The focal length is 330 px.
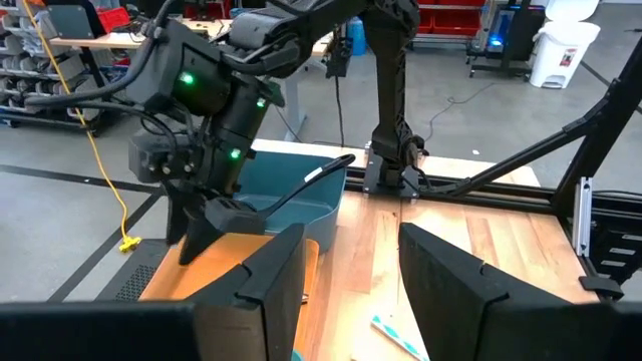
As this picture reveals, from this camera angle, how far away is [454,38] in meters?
4.195

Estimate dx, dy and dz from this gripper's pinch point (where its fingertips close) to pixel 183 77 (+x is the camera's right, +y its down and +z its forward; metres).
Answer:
(-0.128, -0.107, 0.160)

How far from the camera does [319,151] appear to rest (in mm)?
905

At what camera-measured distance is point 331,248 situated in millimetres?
638

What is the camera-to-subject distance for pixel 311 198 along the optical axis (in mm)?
732

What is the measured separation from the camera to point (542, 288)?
0.564 m

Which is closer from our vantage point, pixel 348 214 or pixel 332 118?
pixel 348 214

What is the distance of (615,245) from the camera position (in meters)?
0.700

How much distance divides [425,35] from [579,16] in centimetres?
162.8

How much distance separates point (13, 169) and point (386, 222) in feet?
9.632

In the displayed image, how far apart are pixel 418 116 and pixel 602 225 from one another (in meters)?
2.412

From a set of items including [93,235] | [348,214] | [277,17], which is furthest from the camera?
[93,235]

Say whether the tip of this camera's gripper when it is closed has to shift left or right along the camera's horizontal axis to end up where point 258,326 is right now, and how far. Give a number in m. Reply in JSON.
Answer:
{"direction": "left", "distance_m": 0.022}

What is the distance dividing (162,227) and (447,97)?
2.832 metres

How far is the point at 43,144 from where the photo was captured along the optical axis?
2635mm

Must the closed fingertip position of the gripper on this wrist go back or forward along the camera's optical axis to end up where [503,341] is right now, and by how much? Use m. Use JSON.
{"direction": "back", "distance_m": 0.056}

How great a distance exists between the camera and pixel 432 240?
0.089 m

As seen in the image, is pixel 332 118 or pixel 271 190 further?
pixel 332 118

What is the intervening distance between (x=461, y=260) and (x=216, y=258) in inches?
23.71

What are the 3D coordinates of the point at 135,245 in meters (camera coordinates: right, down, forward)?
(-1.027, 0.338, 1.765)

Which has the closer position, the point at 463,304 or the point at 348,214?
the point at 463,304

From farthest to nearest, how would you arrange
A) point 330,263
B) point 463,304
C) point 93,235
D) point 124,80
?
point 93,235 → point 330,263 → point 124,80 → point 463,304

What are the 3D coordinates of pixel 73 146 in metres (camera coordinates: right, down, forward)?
(-2.027, -0.296, 2.606)

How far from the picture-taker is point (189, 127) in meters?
0.303

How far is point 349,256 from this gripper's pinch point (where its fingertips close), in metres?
0.528

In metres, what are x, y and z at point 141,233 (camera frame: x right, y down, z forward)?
(-1.053, 0.288, 1.869)

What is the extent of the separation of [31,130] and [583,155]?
12.426 feet
